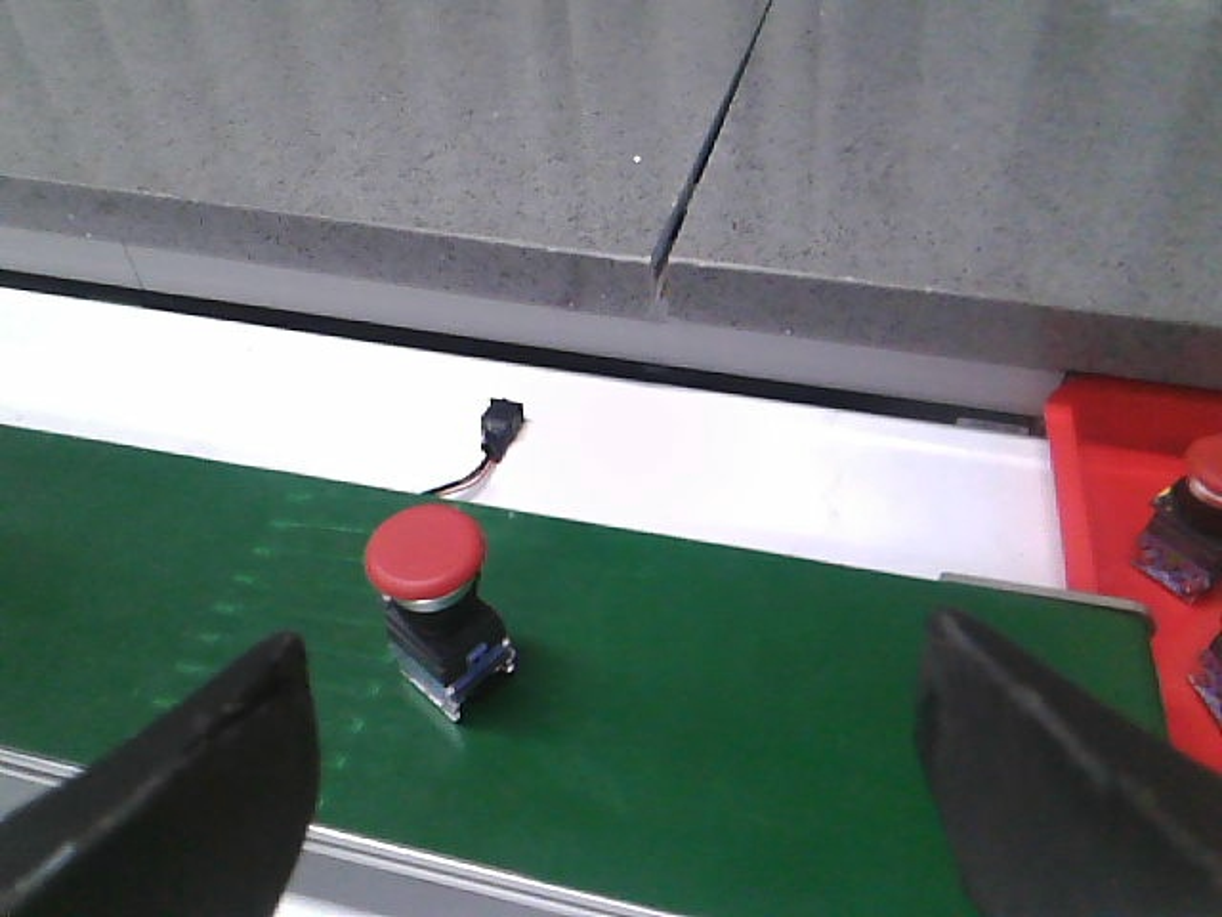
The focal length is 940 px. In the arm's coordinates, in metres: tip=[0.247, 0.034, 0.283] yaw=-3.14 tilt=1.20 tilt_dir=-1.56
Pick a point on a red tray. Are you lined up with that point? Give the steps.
Red tray: pixel (1137, 554)
Going straight down, the gripper lands: below the image
Offset right in the image ≈ 0.241 m
Offset up in the image ≈ 0.233 m
Image right, in the arm's axes = (cos(yaw), sin(yaw)) = (cos(-3.14), sin(-3.14)) = (-1.000, -0.002)
Image up, in the arm's axes = (-sin(yaw), cos(yaw)) = (0.002, -1.000)
Move = offset right × image right + offset up × image up = 0.241 × (-1.000, -0.002) + 0.233 × (0.002, -1.000) = (-0.241, -0.233) m
Target = tip + move = (0.247, 0.034) + (-0.241, -0.233) = (0.006, -0.199) m
Distance to move = √((-0.241)² + (-0.233)²) = 0.335 m
Lined up (within 0.02 m)? 0.335 ≥ 0.02, so no
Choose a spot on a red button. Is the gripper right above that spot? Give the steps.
Red button: pixel (436, 608)
Going straight down, the gripper lands: below the image
Offset right in the image ≈ -0.061 m
Offset up in the image ≈ 0.117 m
Image right, in the arm's axes = (cos(yaw), sin(yaw)) = (cos(-3.14), sin(-3.14)) = (-1.000, -0.002)
Image up, in the arm's axes = (-sin(yaw), cos(yaw)) = (0.002, -1.000)
Move = offset right × image right + offset up × image up = -0.061 × (-1.000, -0.002) + 0.117 × (0.002, -1.000) = (0.061, -0.117) m
Target = tip + move = (0.247, 0.034) + (0.061, -0.117) = (0.308, -0.083) m
Distance to move = √(0.061² + (-0.117)²) = 0.132 m
Lined up (within 0.02 m)? 0.132 ≥ 0.02, so no
